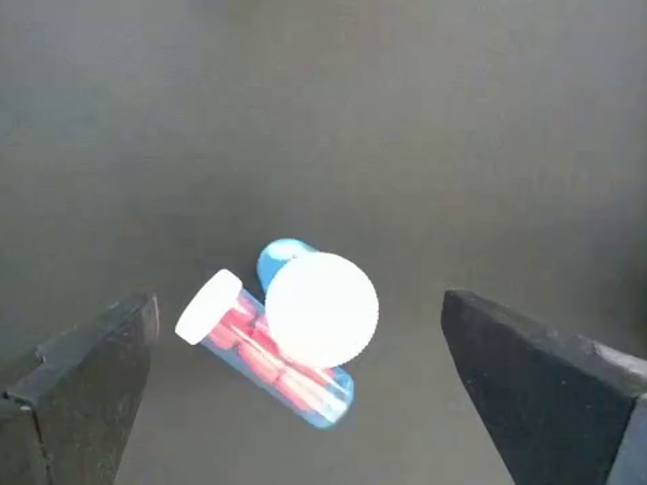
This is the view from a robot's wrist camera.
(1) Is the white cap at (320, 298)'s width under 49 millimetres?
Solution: Yes.
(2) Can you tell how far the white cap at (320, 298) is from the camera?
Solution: 11.8 centimetres.
